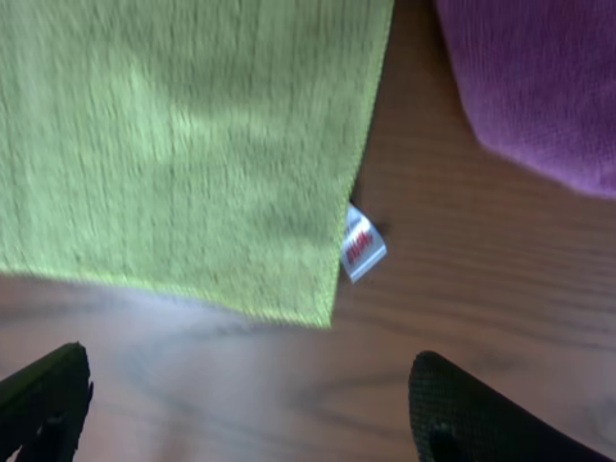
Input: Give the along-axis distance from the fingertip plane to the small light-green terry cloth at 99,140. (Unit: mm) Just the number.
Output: 99
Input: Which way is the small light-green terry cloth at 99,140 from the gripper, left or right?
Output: left
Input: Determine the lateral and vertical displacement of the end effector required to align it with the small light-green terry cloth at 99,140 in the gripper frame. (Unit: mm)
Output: 62 to the left, 33 up
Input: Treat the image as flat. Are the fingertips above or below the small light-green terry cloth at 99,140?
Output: Below.
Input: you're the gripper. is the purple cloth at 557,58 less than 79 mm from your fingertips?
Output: No.
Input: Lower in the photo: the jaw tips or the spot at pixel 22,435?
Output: The spot at pixel 22,435.
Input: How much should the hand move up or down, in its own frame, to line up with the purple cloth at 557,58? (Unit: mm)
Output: 66 up
